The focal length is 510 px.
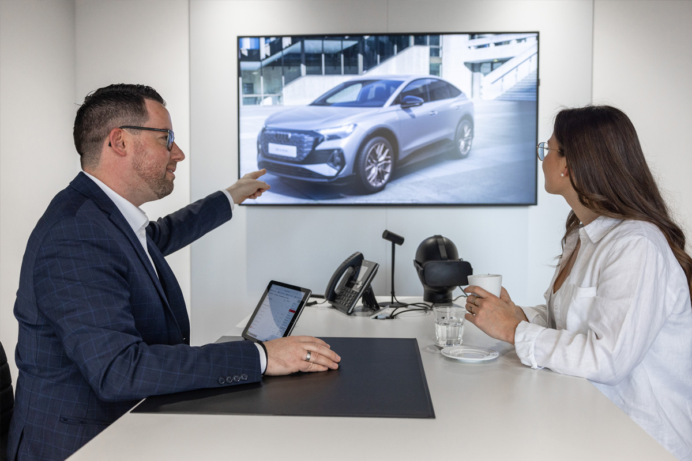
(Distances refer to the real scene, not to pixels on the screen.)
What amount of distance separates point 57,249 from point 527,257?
113 inches

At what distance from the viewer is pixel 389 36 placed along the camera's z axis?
3318mm

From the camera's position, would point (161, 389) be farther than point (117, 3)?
No

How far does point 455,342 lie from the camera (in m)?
1.59

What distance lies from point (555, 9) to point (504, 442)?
10.3 ft

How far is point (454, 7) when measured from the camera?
3309mm

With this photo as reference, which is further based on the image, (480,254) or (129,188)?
(480,254)

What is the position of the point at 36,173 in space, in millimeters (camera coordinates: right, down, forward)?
(-1879, -348, 3107)

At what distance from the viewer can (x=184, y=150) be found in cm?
343

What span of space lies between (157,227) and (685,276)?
1.80 meters

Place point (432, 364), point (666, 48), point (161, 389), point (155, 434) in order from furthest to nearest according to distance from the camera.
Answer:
point (666, 48) → point (432, 364) → point (161, 389) → point (155, 434)

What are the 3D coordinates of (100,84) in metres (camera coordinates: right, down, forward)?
(-1.68, -1.00, 3.51)

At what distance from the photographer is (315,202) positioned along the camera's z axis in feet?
11.1

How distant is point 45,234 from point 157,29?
2.68 metres

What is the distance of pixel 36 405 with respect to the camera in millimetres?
1238

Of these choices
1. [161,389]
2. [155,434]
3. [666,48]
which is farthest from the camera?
[666,48]

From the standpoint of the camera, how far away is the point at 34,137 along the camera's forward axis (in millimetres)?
3105

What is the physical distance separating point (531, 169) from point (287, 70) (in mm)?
1720

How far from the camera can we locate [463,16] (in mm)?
3311

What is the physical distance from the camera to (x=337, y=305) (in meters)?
2.26

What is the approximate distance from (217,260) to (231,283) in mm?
179

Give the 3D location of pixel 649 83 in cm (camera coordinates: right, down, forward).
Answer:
(194, -94, 327)
